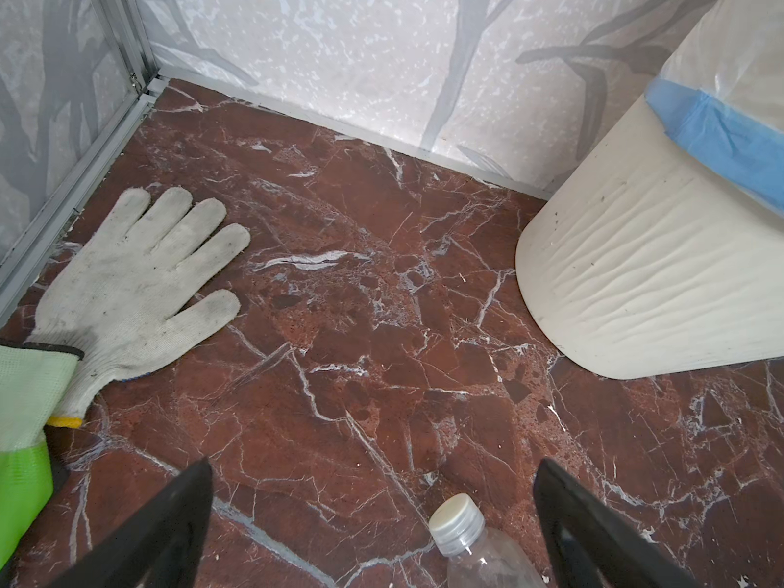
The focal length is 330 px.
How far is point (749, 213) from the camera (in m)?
0.196
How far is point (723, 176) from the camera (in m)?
0.197
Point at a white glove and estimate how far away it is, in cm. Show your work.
Location: (111, 303)
Opposite edges: (88, 241), (171, 361)
Size in pixels = sqrt((171 - 88)^2 + (361 - 241)^2) = 146 px
Actual size ≈ 13.3 cm
Distance from the camera = focal length * actual size / size in pixels = 330 * 13.3 / 146 = 30.1 cm
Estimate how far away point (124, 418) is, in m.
0.259
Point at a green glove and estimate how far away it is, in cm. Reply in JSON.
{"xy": [23, 386], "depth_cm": 23.1}
